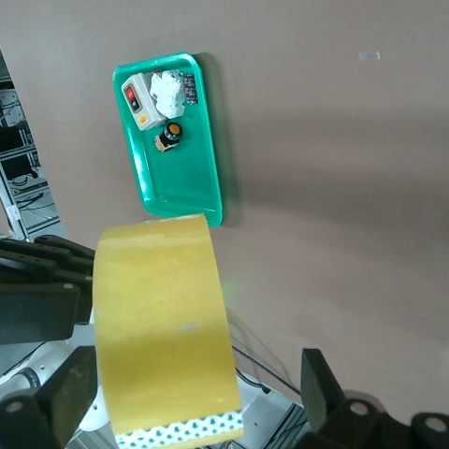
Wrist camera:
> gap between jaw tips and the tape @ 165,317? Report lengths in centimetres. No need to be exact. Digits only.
3
